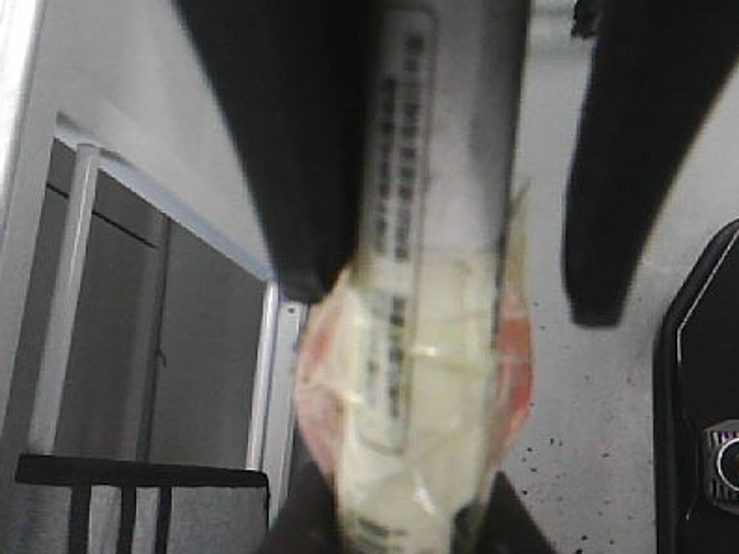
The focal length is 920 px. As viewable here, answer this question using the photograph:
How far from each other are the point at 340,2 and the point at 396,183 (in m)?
0.016

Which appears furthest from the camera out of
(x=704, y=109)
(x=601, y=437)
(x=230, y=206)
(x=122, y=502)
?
(x=601, y=437)

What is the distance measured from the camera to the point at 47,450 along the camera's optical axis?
383 mm

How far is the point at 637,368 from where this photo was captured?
100.7cm

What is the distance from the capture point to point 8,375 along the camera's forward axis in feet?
1.005

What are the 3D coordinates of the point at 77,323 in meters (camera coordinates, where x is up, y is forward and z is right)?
(-0.020, 0.408, -0.127)

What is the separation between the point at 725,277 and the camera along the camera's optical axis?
915 millimetres

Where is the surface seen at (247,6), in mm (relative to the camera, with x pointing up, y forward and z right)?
(21, 71, -9)

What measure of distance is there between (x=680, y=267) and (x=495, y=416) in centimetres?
100.4

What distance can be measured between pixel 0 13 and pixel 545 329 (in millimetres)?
826

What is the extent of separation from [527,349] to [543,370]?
955 mm

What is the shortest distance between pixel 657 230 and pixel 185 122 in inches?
27.79

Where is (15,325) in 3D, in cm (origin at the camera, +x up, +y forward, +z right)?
(-1.6, 31.1, -11.7)

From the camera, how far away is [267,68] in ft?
0.242

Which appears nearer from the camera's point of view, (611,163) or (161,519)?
(611,163)

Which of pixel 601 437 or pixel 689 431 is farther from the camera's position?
pixel 601 437

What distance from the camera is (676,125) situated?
0.071 m

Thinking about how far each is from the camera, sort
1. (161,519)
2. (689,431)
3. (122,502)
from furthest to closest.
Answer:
(689,431), (161,519), (122,502)

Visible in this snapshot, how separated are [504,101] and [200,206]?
1.448 ft

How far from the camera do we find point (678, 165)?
7.4cm

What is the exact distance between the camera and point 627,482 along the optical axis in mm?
979

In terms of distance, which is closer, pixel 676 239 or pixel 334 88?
pixel 334 88

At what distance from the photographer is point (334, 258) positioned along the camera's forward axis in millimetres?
88
